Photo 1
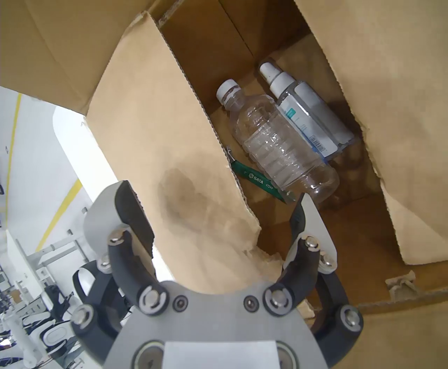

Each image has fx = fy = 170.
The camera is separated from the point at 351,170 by 208 mm.
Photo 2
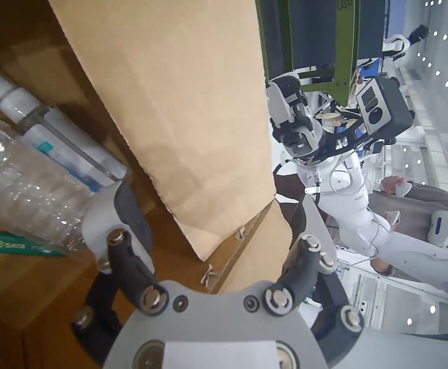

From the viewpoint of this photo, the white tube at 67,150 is 143 mm away.
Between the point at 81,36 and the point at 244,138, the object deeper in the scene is the point at 244,138.
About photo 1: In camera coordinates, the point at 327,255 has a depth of 84 mm.
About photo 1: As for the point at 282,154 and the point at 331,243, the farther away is the point at 282,154.
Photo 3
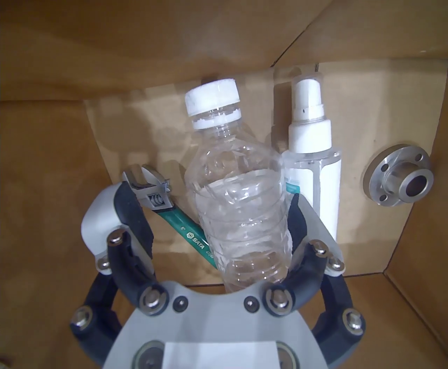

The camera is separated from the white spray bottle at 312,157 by 114 mm.
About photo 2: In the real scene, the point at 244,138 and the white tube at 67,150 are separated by 160 mm, point to point.
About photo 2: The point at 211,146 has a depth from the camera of 137 mm.
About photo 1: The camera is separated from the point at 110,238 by 77 mm.
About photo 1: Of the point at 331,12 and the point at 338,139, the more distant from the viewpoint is the point at 338,139.
